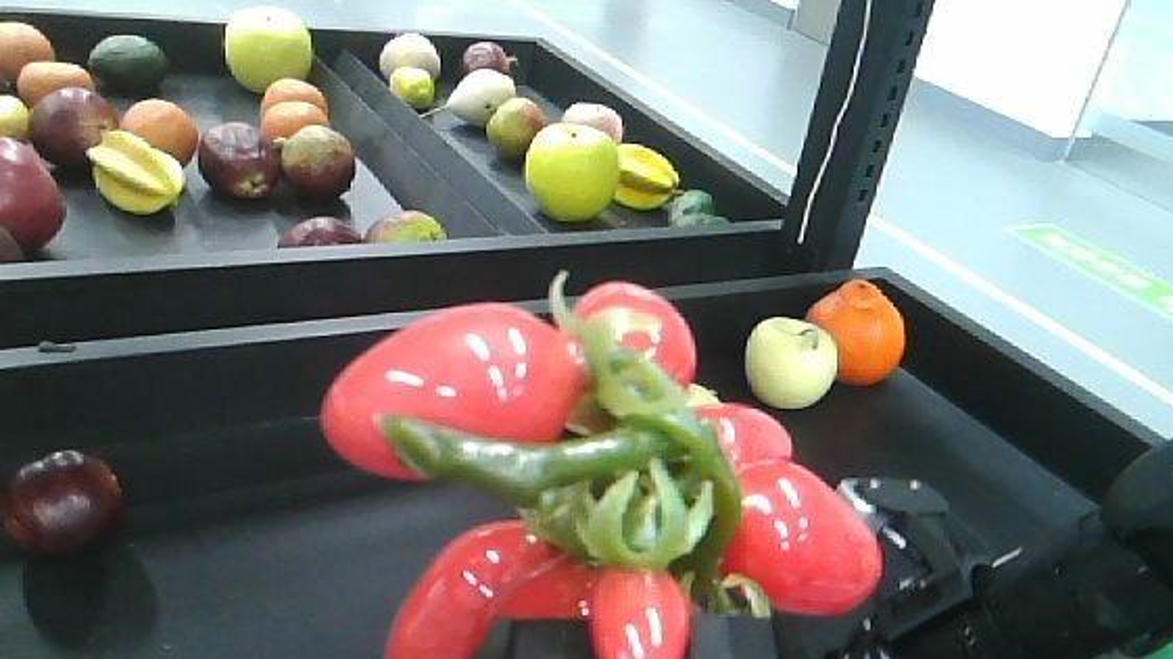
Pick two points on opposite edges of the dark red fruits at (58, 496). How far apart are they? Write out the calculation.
Real size ~ 5.6 cm
Edge pixels: (40, 460), (84, 547)
Size in pixels = sqrt((84 - 40)**2 + (547 - 460)**2) = 97 px
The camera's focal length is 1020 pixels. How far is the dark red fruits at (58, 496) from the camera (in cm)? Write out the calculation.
Distance = focal length * real size / size in pixels = 1020 * 5.6 / 97 = 58.9 cm
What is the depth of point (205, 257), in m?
0.80
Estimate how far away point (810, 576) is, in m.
0.15
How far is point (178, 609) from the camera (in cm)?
59.1
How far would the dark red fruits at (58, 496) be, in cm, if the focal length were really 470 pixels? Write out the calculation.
Distance = focal length * real size / size in pixels = 470 * 5.6 / 97 = 27.1 cm
